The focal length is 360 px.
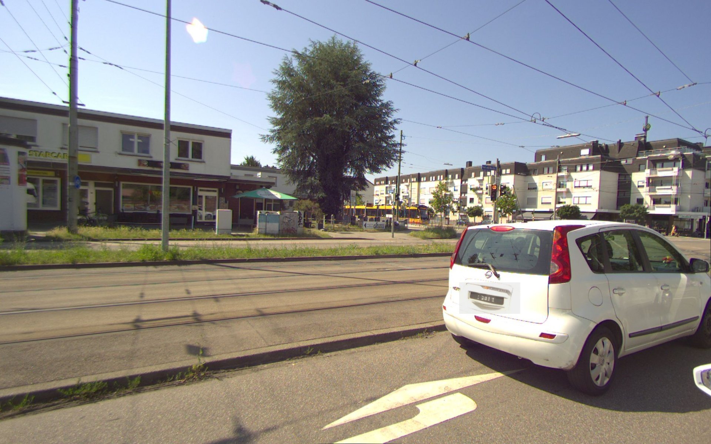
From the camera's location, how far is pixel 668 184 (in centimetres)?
5653

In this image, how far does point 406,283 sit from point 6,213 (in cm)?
1790

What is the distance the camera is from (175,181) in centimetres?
2677

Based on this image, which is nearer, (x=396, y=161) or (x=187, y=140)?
(x=187, y=140)

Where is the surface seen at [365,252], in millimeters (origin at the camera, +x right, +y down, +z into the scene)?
(262, 910, 12548)

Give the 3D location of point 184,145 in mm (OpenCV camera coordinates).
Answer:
(-13814, -6012, 28961)

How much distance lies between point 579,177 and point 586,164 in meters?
2.53

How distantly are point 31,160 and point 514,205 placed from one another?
6189 centimetres

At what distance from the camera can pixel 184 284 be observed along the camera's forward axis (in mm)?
6912

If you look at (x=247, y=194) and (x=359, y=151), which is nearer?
(x=247, y=194)

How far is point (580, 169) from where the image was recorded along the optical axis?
210ft

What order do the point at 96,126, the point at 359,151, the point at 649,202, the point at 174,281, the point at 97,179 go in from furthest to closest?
the point at 649,202
the point at 359,151
the point at 97,179
the point at 96,126
the point at 174,281

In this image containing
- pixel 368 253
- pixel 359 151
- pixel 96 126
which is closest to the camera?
pixel 368 253

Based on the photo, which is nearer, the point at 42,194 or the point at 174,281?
the point at 174,281

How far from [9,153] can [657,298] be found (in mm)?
21822

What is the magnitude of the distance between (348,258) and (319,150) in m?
26.7

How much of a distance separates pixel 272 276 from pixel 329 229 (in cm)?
1875

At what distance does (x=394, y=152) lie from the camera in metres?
40.9

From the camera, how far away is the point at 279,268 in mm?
9312

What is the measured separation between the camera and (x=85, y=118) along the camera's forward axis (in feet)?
73.2

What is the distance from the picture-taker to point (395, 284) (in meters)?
7.98

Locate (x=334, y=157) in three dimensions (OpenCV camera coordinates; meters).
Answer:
(-2.46, -6.63, 37.59)

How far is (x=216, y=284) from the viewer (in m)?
7.13
